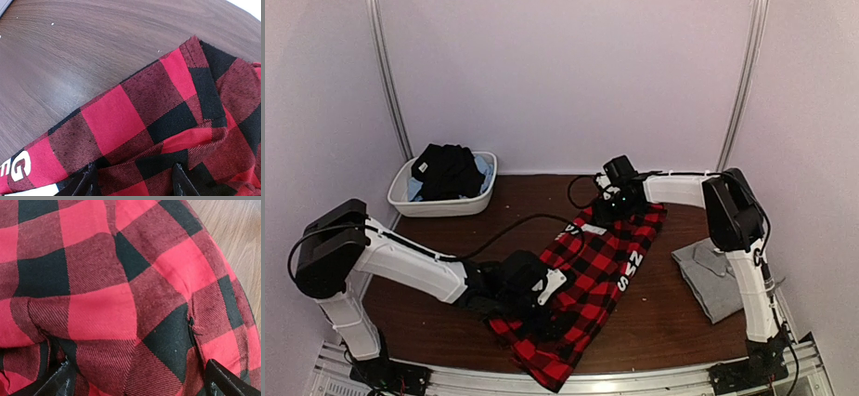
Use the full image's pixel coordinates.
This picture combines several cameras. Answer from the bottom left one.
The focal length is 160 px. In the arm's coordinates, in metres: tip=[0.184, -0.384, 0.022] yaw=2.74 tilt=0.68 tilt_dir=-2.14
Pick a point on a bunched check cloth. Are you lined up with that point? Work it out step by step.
Bunched check cloth: at (101, 265)
Where the gripper would land, going straight down: (140, 370)
Error right in the picture: about -0.025 m
Error up in the picture: about 0.064 m
Picture right, in the arm's axes = (cos(yaw), sin(yaw)) = (cos(2.74), sin(2.74)) = (-0.920, 0.391)
Picture up, in the arm's axes = (-sin(yaw), cos(yaw)) = (-0.391, -0.920)
Move = error right * picture right + error up * picture up = -0.025 * (-0.920, 0.391) + 0.064 * (-0.391, -0.920) = (-0.002, -0.069) m
New position = tip + move = (0.184, -0.384) + (-0.002, -0.069) = (0.182, -0.453) m
Length of the move = sqrt((-0.002)^2 + (-0.069)^2) = 0.069 m
Lined up (within 0.02 m)? 0.069 >= 0.02, so no
